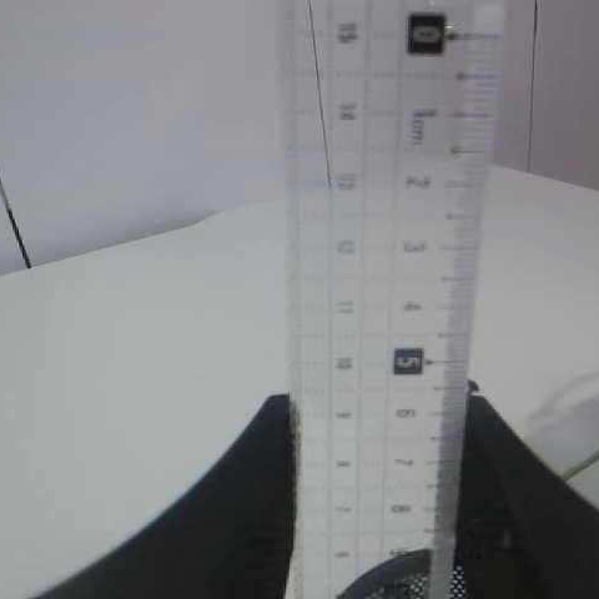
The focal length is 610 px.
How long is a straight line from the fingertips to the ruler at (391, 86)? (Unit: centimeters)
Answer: 6.7
